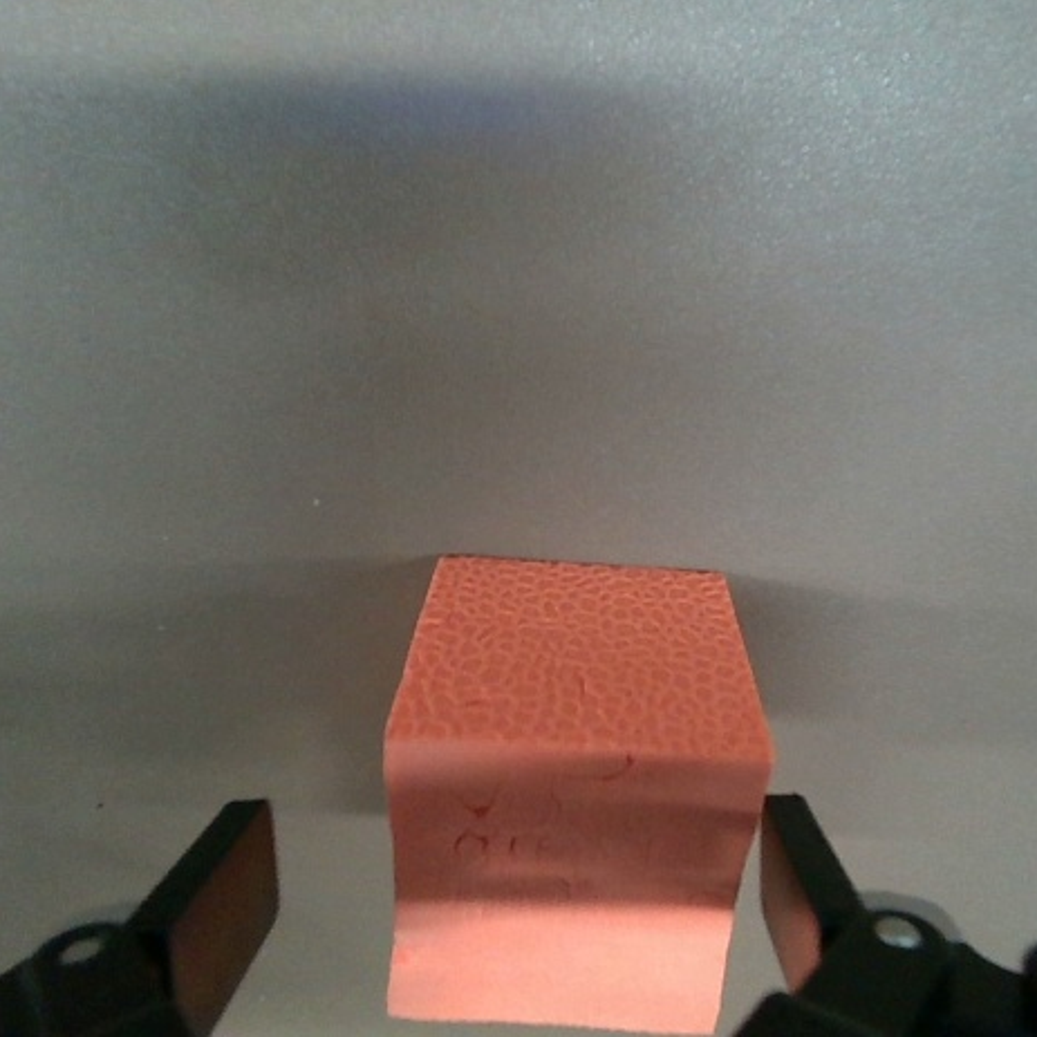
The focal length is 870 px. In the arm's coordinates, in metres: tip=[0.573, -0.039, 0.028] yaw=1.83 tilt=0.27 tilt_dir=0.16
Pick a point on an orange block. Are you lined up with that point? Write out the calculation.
Orange block: at (578, 755)
Going straight down, the gripper lands at: (519, 818)
Error right in the image: about 0.012 m
Error up in the image: about 0.033 m
Image right, in the arm's axes = (cos(yaw), sin(yaw)) = (cos(1.83), sin(1.83)) = (-0.256, 0.967)
Image up, in the arm's axes = (-sin(yaw), cos(yaw)) = (-0.967, -0.256)
Move = error right * image right + error up * image up = 0.012 * (-0.256, 0.967) + 0.033 * (-0.967, -0.256) = (-0.035, 0.003) m
Goal = tip + move = (0.573, -0.039) + (-0.035, 0.003) = (0.538, -0.036) m
Length of the move = sqrt((-0.035)^2 + 0.003^2) = 0.035 m
Lined up (within 0.02 m)? 0.035 >= 0.02, so no
